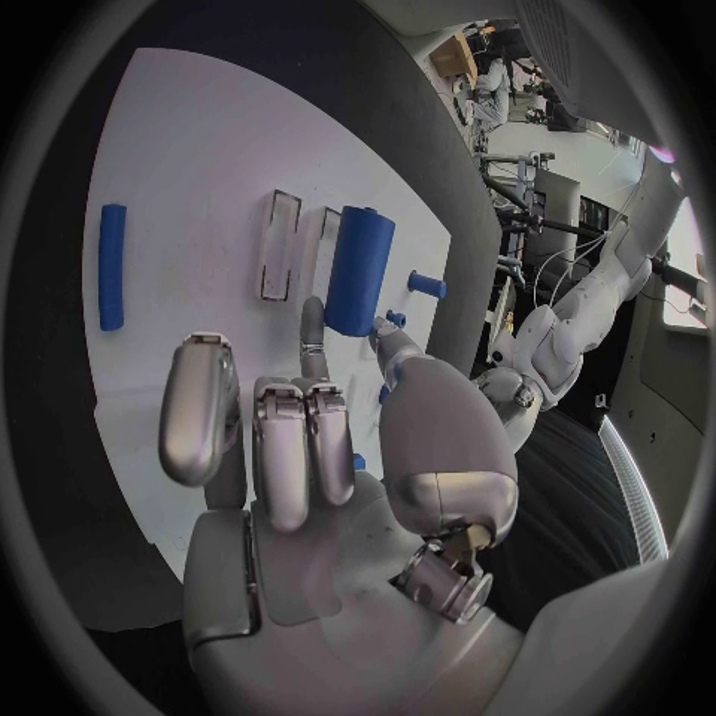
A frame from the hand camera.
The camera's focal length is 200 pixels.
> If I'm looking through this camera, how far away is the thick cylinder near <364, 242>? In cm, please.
10.3 cm
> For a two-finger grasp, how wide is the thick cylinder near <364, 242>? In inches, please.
1.1 in
